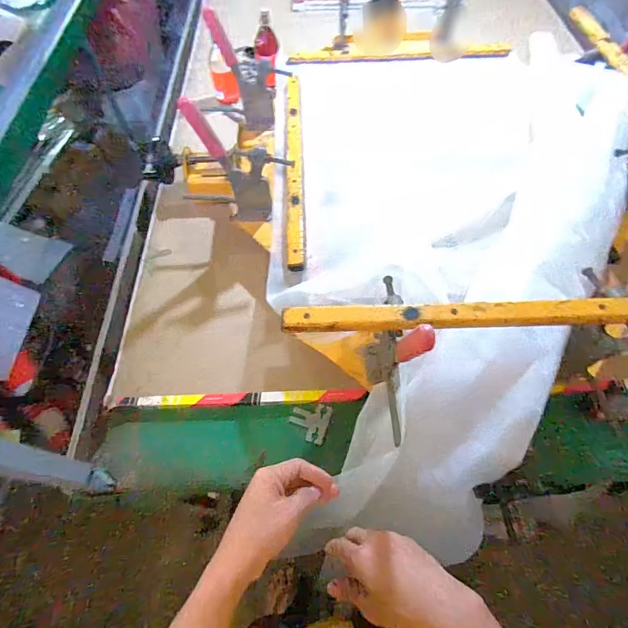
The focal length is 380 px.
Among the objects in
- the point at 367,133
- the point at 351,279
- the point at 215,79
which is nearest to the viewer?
the point at 351,279

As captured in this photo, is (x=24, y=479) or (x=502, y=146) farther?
(x=502, y=146)

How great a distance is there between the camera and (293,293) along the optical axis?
0.616 meters

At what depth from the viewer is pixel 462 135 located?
0.819 m

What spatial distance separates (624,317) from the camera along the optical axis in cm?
45.8

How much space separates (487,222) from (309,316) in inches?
15.84

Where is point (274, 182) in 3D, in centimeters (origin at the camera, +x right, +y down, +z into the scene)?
(-8.3, -27.8, 79.9)

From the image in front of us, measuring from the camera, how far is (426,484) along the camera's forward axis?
514 mm

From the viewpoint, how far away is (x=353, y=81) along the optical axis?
38.58 inches

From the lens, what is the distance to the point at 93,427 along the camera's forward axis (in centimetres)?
61.5

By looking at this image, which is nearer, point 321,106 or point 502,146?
point 502,146

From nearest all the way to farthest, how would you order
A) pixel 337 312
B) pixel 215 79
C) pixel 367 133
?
pixel 337 312, pixel 367 133, pixel 215 79

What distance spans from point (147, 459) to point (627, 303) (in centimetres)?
71.5

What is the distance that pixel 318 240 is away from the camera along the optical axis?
2.322ft

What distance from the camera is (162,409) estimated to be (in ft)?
2.075

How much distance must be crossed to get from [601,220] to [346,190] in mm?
437

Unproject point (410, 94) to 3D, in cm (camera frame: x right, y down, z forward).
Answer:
(24.2, -55.0, 94.6)

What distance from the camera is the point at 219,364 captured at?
0.682 meters

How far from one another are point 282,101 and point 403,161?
353 mm

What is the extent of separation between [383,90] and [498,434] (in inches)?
33.68

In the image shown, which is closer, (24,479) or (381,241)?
(24,479)

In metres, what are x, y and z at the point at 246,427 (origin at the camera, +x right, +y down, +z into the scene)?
(-0.113, 0.190, 0.632)

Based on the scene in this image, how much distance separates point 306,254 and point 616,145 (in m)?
0.578
